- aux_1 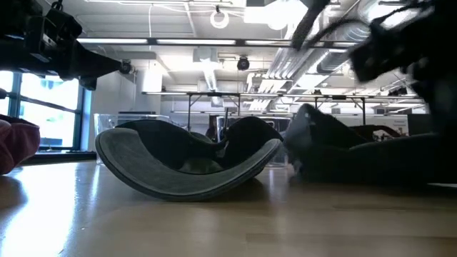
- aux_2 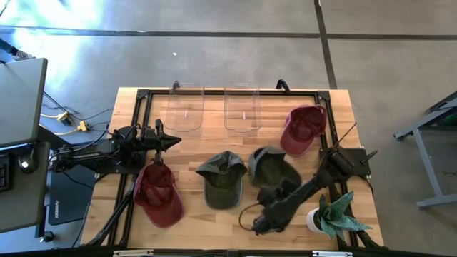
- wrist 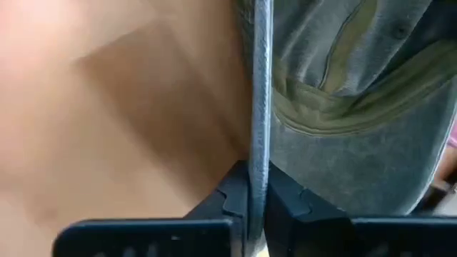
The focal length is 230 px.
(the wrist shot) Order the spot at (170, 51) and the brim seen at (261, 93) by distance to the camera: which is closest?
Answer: brim seen at (261, 93)
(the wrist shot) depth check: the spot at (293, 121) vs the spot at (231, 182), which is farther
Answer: spot at (293, 121)
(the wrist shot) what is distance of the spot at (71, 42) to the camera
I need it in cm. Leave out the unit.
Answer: 8.4
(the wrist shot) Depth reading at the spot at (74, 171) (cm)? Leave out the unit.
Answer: 9.5
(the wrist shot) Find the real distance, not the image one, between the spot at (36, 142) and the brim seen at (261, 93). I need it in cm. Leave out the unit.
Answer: 8.6
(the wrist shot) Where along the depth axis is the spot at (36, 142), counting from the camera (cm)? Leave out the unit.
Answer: 8.7
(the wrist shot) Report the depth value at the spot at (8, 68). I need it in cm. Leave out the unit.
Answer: 7.8
